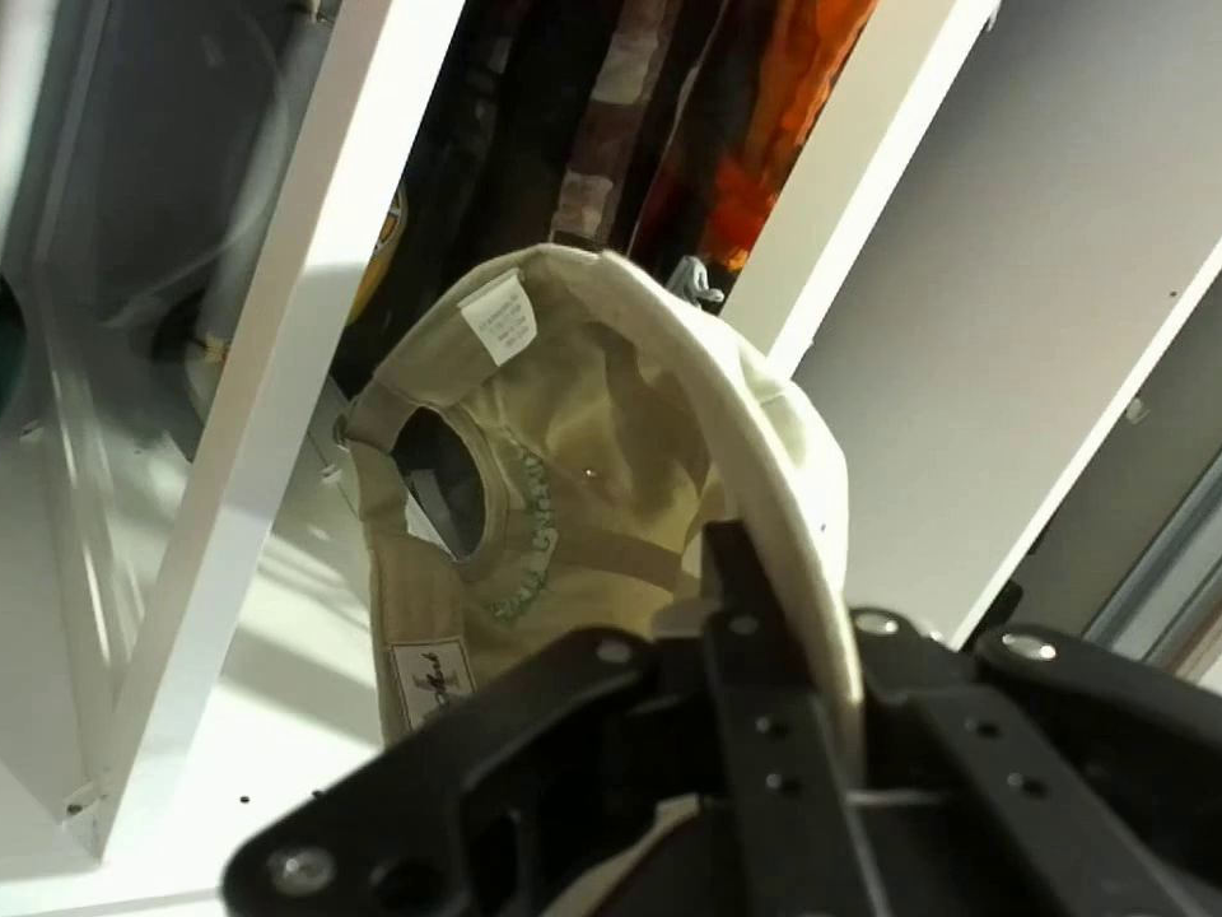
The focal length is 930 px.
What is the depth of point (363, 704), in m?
0.48
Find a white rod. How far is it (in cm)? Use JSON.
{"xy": [7, 65], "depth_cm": 44.5}
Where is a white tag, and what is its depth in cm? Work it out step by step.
Location: (499, 316)
Opposite edges: (486, 288), (526, 346)
Apparent span = sqrt((526 - 486)^2 + (346 - 288)^2) = 70 px
Actual span ≈ 1.5 cm
Distance from the camera = focal length * actual span / apparent span = 930 * 1.5 / 70 = 19.9 cm
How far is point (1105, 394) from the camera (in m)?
0.52
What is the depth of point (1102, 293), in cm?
52.7
